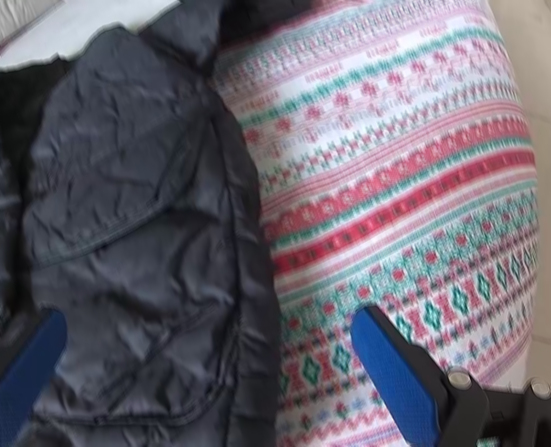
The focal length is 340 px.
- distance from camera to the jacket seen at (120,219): 20.7 cm
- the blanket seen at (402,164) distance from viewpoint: 23.5 cm
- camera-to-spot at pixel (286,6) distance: 36.1 cm
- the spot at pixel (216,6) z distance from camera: 30.4 cm
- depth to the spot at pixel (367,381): 16.6 cm
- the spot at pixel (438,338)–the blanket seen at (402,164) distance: 12.5 cm
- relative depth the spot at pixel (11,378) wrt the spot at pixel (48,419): -9.7 cm
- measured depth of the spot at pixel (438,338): 16.5 cm
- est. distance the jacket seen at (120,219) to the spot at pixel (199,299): 8.0 cm
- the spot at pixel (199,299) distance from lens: 17.6 cm
